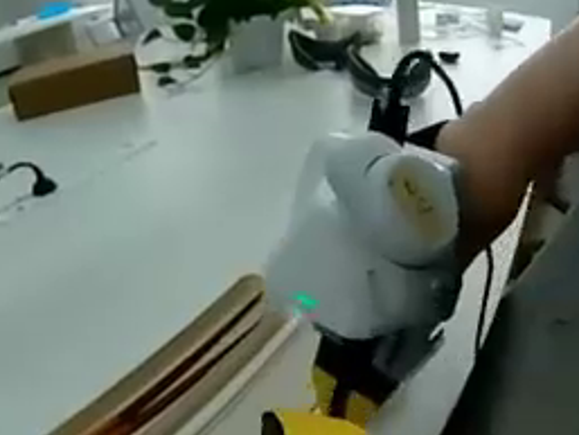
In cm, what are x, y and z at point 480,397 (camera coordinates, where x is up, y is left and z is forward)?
(-13.6, -15.9, 33.5)

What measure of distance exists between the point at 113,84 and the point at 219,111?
307mm

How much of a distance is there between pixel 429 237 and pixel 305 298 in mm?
56

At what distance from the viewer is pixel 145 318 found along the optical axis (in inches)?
16.39

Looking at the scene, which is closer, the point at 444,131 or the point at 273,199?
the point at 444,131

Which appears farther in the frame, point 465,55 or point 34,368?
point 465,55

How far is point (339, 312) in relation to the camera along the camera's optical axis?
0.571 feet

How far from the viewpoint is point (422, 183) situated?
150 millimetres

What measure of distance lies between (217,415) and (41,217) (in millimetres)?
401

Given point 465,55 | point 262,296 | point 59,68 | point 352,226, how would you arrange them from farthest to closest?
point 465,55 > point 59,68 > point 262,296 > point 352,226

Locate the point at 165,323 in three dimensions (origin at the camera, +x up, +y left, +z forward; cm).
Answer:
(-9.6, 10.8, 41.1)

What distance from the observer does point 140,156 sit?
71.8 cm

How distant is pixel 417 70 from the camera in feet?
2.777

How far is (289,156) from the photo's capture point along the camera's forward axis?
0.687 meters

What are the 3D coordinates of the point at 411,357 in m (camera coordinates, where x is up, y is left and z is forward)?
(-0.072, -0.068, 0.240)

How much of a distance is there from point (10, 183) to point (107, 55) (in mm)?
461

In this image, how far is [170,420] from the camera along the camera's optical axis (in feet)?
1.047

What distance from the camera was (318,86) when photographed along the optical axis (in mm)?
946

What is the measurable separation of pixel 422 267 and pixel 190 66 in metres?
0.933

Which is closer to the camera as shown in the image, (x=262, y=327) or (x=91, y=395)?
(x=91, y=395)

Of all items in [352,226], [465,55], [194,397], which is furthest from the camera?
[465,55]

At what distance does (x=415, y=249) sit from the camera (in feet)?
0.485

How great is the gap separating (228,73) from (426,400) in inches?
36.06
